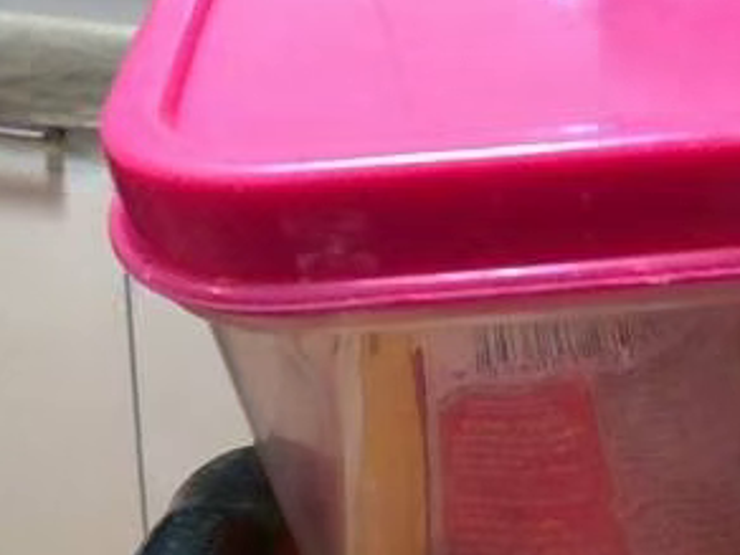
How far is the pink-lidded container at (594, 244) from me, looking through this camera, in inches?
Approximately 2.3in.
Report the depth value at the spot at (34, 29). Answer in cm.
Approximately 85.6cm.
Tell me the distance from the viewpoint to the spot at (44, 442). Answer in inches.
Approximately 39.5in.
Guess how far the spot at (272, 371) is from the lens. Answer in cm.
Approximately 6.9cm.
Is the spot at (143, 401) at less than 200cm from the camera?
Yes.
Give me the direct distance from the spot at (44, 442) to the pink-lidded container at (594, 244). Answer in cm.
Approximately 100.7cm.
